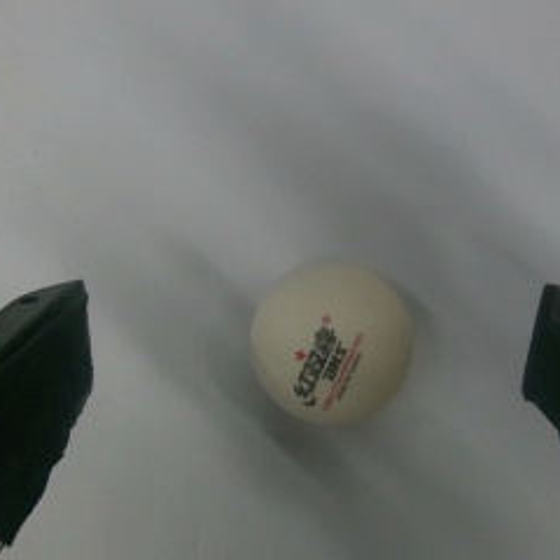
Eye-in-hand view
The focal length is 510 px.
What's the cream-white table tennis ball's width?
approx. 3.7 centimeters

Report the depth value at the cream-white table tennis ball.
approx. 10.8 centimeters

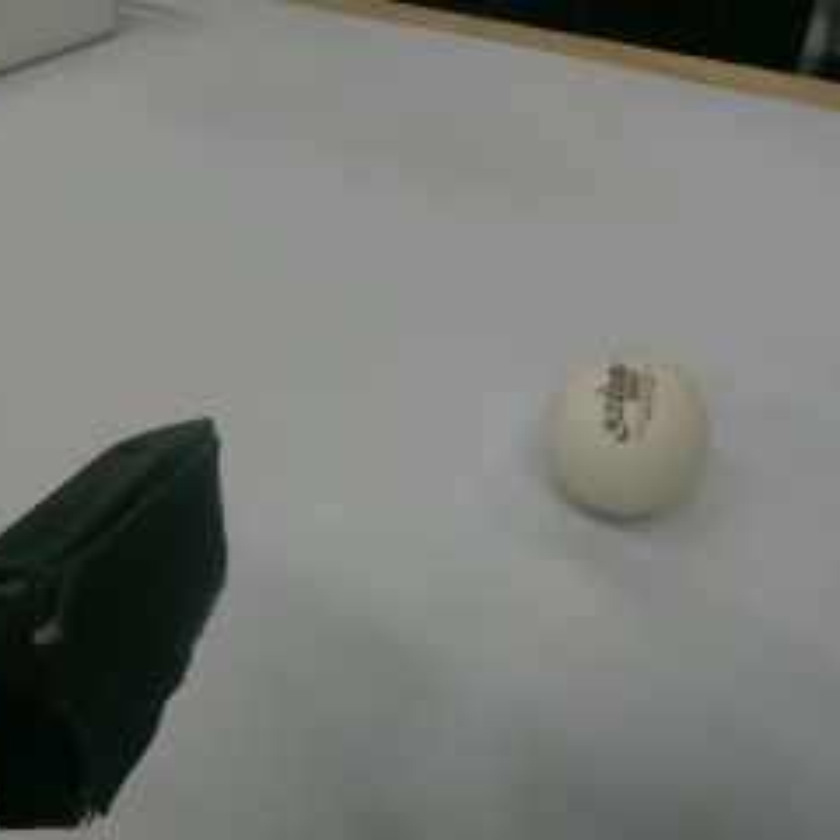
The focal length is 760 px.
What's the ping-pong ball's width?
approx. 3.8 centimeters

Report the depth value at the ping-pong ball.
approx. 17.2 centimeters

